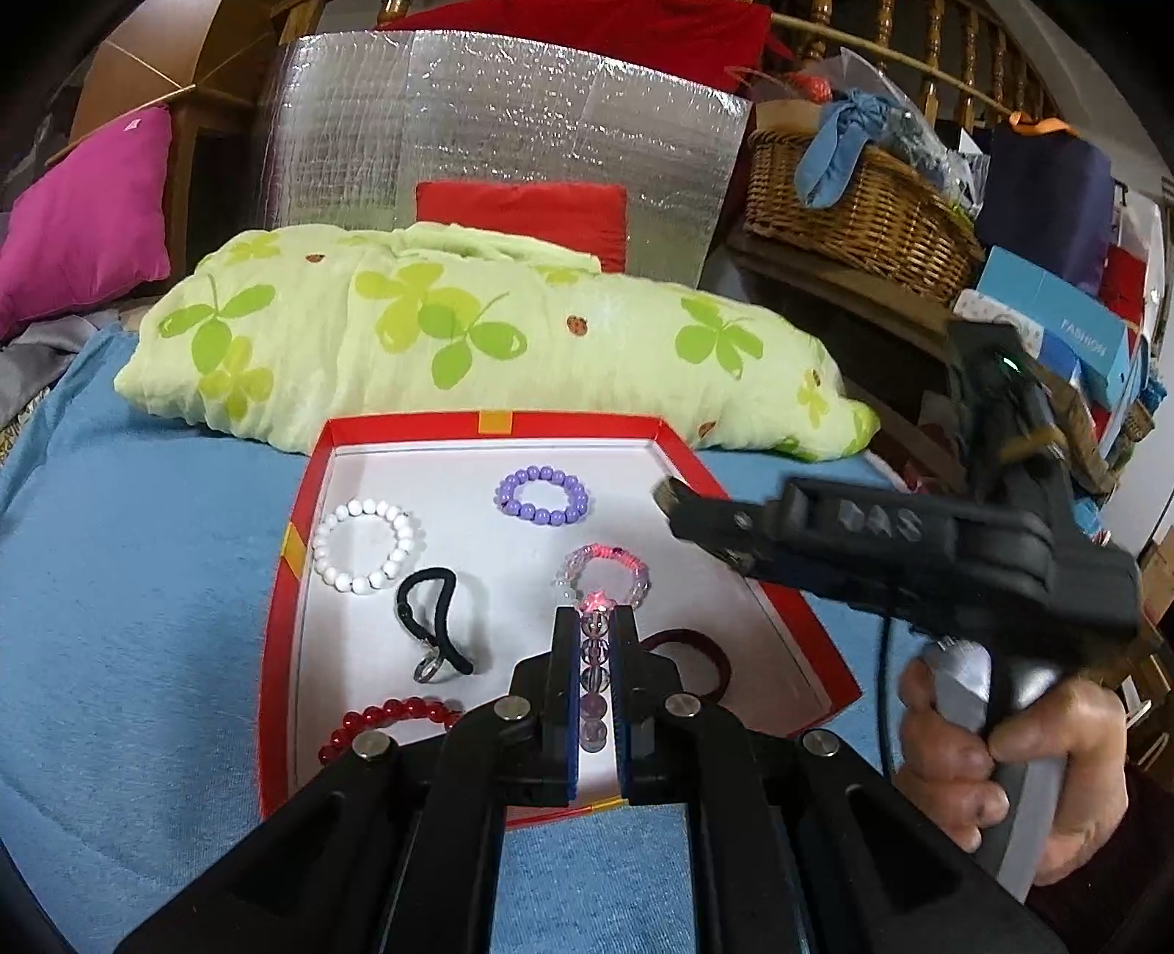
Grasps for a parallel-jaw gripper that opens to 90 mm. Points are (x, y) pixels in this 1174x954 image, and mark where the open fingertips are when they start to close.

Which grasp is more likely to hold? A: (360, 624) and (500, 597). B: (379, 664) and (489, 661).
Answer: A

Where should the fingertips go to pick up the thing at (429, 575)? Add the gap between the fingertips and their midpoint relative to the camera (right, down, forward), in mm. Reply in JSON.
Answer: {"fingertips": [[377, 626], [479, 617]], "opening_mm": 50, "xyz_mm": [-75, 56, 199]}

